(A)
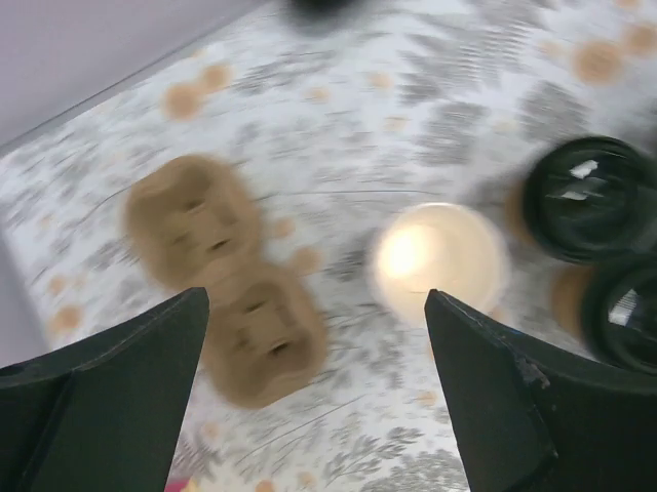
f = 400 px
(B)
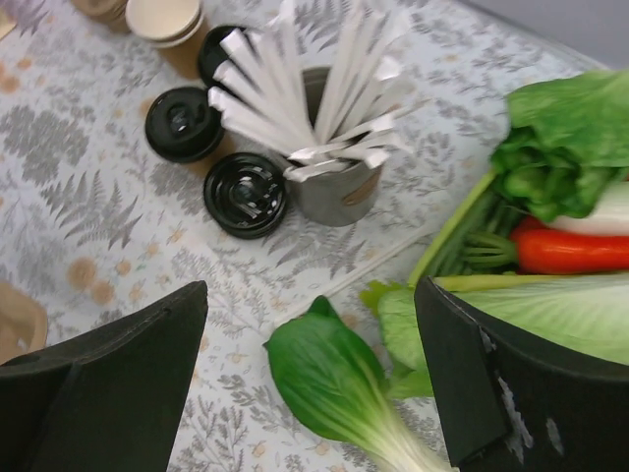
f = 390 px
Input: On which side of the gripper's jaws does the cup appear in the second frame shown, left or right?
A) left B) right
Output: A) left
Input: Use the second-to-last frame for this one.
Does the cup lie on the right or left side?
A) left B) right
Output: B) right
